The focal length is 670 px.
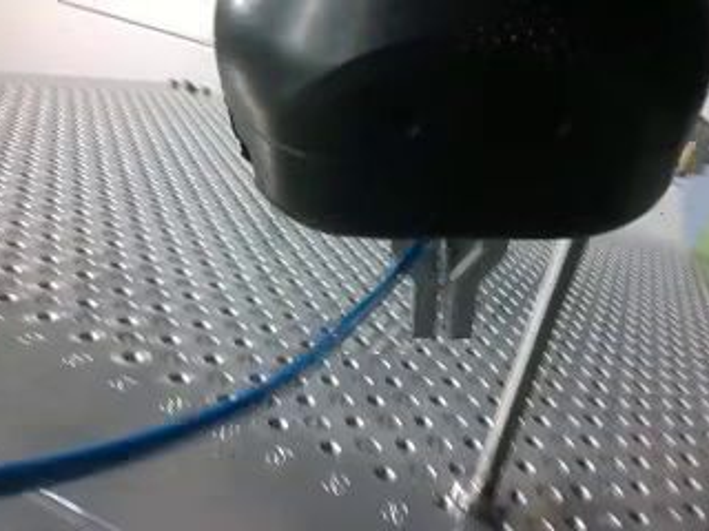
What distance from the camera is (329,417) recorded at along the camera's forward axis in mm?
238

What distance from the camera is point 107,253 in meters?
0.330

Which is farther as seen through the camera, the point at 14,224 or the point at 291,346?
the point at 14,224

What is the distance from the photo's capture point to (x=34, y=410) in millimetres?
205

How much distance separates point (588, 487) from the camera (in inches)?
9.16

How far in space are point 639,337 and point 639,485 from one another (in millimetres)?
183

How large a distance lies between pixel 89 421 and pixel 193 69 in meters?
1.354

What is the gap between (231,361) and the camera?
0.259 m

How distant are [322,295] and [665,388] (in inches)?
7.24

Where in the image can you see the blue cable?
[251,392]

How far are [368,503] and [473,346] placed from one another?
144mm

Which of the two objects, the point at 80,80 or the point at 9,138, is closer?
the point at 9,138

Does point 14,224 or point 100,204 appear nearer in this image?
point 14,224

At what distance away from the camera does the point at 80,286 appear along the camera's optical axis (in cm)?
29.0

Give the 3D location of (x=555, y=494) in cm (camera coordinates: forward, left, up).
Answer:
(22.6, -6.9, -7.9)

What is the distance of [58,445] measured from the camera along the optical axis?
19.2 centimetres

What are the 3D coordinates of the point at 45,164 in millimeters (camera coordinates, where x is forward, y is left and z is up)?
(442, 195, 63)

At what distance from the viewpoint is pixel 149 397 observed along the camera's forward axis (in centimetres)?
22.4
